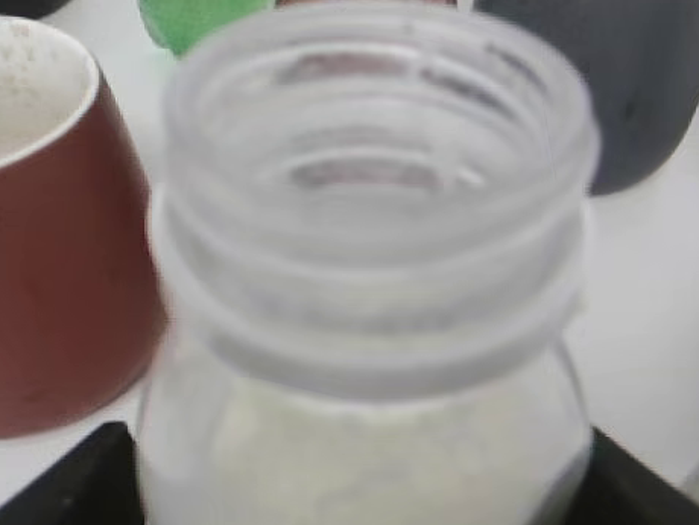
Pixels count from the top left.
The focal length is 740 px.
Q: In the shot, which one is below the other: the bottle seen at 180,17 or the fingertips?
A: the fingertips
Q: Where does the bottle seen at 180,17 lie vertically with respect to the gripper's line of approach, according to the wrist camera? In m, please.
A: up by 0.060 meters
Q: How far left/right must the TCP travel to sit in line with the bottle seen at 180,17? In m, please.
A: left by 0.066 meters
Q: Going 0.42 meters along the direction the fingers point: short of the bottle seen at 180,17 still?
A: no
